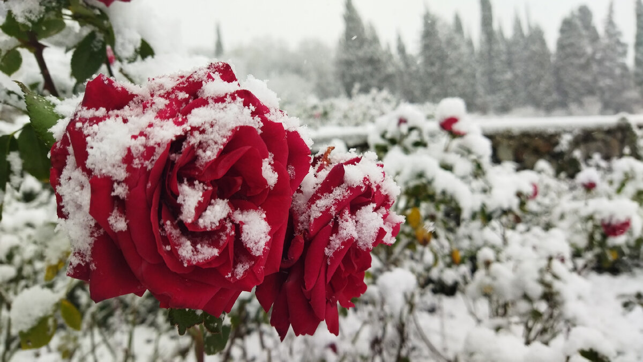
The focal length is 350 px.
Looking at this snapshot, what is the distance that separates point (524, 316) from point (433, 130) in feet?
4.33

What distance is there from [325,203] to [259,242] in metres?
0.08

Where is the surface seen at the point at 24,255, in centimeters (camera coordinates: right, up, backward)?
(-137, -34, -163)

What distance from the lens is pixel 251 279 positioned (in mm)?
276

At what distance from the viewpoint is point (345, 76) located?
1792 centimetres

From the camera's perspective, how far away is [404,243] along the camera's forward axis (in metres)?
1.73

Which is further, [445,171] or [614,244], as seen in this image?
[614,244]

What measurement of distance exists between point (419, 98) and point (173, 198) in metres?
23.3

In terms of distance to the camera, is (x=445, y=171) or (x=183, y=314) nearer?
(x=183, y=314)

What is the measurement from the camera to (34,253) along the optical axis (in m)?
1.63

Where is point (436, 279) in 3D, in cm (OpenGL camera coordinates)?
(75, -64, -231)

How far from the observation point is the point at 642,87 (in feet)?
73.3

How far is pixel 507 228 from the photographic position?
93.9 inches

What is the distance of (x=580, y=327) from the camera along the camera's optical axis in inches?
38.7

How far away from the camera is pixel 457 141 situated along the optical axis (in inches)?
63.0

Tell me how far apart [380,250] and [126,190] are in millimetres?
1645

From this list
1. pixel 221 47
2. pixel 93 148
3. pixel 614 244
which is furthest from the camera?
pixel 221 47

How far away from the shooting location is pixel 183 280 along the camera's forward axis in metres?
0.27

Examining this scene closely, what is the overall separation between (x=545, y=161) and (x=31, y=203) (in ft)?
13.1

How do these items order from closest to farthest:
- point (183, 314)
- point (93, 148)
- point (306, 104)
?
1. point (93, 148)
2. point (183, 314)
3. point (306, 104)

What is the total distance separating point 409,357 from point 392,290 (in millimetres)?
557

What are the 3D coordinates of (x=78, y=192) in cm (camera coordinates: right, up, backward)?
(-18, -1, -27)

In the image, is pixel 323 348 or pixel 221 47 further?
pixel 221 47
